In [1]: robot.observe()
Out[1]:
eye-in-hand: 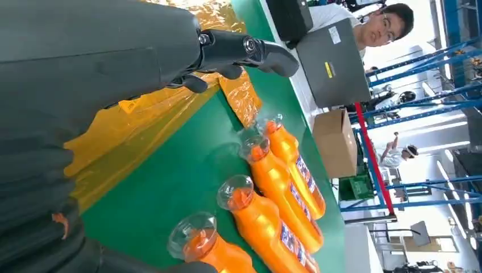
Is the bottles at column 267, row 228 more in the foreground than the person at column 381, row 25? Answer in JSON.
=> {"estimate": true}
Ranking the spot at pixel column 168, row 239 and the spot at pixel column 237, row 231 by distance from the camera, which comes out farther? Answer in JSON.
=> {"estimate": "spot at pixel column 237, row 231"}
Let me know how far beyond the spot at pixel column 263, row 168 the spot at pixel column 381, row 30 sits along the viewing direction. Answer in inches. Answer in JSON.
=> {"estimate_in": 30.6}
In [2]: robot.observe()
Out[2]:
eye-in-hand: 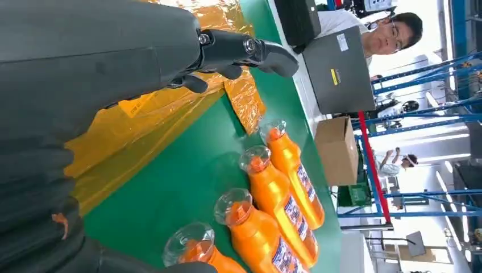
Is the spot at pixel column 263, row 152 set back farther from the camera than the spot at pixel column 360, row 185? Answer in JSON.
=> {"estimate": false}
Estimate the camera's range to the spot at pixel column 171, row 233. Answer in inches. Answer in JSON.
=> {"estimate_in": 11.0}
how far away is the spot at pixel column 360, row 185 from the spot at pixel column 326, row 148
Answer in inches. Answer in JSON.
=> {"estimate_in": 82.8}
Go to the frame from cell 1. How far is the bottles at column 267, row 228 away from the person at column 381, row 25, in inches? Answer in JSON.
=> {"estimate_in": 49.7}
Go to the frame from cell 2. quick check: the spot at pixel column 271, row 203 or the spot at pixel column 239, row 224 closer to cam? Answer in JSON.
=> {"estimate": "spot at pixel column 239, row 224"}
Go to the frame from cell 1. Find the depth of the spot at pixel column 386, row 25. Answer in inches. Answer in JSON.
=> {"estimate_in": 46.6}
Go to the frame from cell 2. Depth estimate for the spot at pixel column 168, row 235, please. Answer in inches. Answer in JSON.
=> {"estimate_in": 10.9}
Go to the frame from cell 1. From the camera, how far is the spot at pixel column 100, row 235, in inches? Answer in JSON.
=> {"estimate_in": 8.4}
